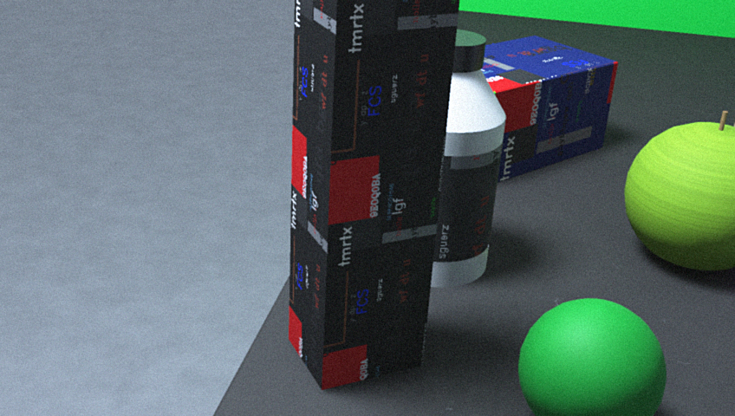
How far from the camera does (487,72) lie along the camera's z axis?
0.57m

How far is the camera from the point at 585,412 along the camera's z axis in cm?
32.3

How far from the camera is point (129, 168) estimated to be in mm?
2282

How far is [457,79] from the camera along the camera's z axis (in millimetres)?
417

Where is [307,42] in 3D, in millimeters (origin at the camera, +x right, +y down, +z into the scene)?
(-23, -62, 328)

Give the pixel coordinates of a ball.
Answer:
(592, 362)

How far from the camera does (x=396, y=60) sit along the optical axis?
12.51 inches

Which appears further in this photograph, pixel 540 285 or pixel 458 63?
pixel 540 285

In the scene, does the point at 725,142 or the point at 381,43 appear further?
the point at 725,142

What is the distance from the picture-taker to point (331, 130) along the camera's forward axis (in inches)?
12.56

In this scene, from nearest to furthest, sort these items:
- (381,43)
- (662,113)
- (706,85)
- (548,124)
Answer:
1. (381,43)
2. (548,124)
3. (662,113)
4. (706,85)

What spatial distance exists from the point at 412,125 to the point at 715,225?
0.20 m

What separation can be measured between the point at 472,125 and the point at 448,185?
32 mm

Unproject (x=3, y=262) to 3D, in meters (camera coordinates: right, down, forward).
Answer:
(-0.760, 0.113, 1.831)

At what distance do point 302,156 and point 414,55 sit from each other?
6.3cm

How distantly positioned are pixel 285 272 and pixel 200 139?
773 millimetres

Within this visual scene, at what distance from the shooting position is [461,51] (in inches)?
16.20

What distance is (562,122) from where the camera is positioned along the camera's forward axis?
0.59m
